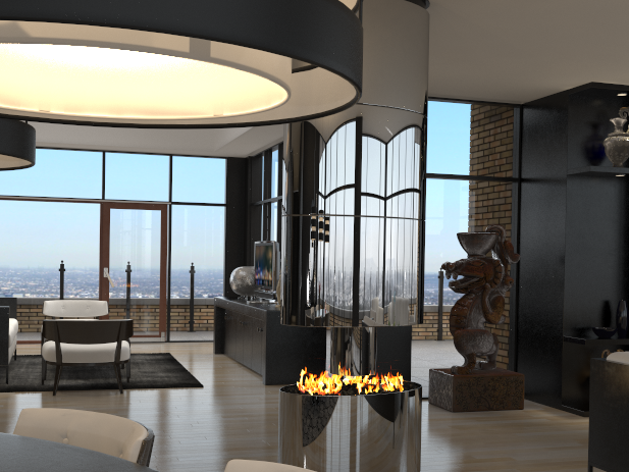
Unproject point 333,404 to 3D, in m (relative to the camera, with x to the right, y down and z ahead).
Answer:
(0.10, 0.89, 4.74)

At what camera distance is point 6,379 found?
8603 millimetres

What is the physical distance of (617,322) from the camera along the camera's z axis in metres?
7.56

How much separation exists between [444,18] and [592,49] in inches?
51.2

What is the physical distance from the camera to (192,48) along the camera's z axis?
0.77 meters

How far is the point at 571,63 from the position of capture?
21.8 feet

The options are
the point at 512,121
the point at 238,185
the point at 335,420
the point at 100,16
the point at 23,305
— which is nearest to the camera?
the point at 100,16

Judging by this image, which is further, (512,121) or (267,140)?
(267,140)

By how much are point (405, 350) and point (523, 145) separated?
221 centimetres

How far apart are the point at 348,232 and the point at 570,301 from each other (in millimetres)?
3494

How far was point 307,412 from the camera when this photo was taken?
15.6 ft

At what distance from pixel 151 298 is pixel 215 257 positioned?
1113 mm

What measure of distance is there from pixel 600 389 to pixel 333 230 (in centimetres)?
164

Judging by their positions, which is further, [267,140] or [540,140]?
[267,140]

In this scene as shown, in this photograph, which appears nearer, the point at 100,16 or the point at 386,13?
the point at 100,16

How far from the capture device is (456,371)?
7.44 metres

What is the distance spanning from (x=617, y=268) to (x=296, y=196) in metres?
4.00

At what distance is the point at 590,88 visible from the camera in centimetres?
730

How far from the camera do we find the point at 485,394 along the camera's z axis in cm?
745

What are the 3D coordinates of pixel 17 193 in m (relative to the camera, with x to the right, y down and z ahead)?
(-4.08, -0.58, 12.69)

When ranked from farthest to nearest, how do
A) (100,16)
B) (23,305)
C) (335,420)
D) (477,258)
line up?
(23,305) → (477,258) → (335,420) → (100,16)

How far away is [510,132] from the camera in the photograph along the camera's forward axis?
840cm

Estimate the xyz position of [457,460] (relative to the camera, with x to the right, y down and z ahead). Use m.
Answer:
(0.90, 1.41, 5.58)
